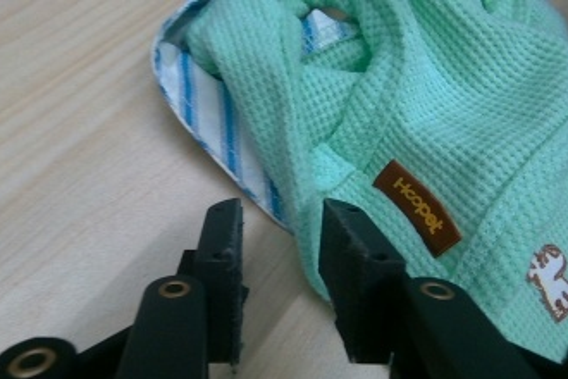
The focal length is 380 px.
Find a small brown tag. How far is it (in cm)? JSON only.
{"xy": [410, 195], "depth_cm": 10.5}
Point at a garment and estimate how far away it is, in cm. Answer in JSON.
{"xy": [441, 86], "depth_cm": 13.5}
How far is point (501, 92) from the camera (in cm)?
13.1
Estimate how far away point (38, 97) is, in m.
0.135
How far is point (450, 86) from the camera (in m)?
0.136
